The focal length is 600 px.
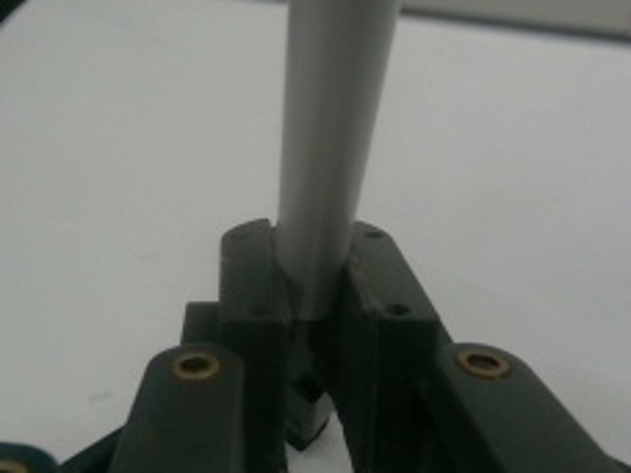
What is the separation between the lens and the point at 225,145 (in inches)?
6.98

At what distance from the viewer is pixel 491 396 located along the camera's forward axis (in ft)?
0.221

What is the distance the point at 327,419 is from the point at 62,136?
15.1 centimetres

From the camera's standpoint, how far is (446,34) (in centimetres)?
17.3

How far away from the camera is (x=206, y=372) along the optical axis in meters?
0.069

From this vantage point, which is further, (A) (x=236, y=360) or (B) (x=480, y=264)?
(B) (x=480, y=264)

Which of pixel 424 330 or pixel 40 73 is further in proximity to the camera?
pixel 40 73

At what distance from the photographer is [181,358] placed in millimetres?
72

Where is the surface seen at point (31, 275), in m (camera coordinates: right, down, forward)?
(-0.086, 0.012, 0.174)

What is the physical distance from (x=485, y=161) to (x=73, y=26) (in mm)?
185

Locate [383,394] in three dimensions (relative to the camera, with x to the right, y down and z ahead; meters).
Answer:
(0.008, 0.020, 0.078)

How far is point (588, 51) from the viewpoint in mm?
156

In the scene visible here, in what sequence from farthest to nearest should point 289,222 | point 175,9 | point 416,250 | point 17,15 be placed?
point 17,15 > point 175,9 > point 416,250 > point 289,222

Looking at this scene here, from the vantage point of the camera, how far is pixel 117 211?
0.177 m

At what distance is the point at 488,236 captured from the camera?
13.8 cm

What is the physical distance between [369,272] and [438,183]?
0.067 meters

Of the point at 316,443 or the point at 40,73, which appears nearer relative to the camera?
the point at 316,443

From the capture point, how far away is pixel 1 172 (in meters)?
0.206

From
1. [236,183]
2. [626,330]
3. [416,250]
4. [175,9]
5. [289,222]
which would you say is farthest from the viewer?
[175,9]

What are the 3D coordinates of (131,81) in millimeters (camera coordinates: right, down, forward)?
(-66, -55, 209)

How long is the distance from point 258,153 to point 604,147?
0.281 ft

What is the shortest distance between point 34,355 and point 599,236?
14.2 centimetres

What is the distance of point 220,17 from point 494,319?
14.5cm
